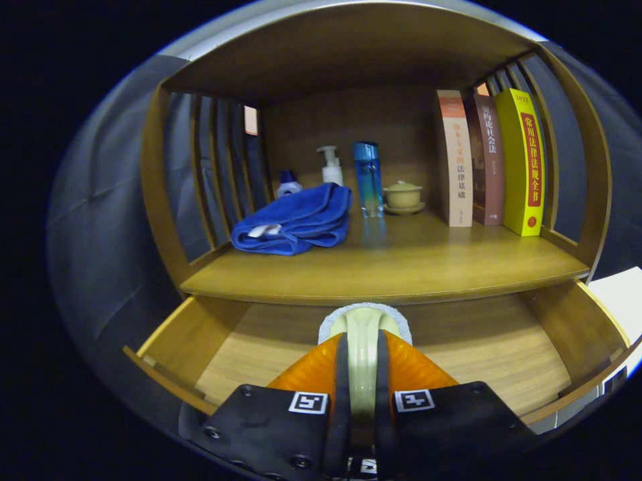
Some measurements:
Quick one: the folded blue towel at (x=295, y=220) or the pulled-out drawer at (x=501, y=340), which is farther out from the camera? folded blue towel
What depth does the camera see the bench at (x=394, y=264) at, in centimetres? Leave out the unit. 24.1
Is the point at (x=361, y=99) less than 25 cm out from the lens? no
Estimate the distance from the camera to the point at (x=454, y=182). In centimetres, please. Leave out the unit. 29.5
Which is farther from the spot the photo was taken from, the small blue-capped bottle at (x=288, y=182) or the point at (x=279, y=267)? small blue-capped bottle at (x=288, y=182)
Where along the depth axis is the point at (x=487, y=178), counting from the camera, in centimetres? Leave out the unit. 27.4
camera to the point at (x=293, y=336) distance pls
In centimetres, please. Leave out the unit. 29.9
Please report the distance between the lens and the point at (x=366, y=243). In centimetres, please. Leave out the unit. 32.1
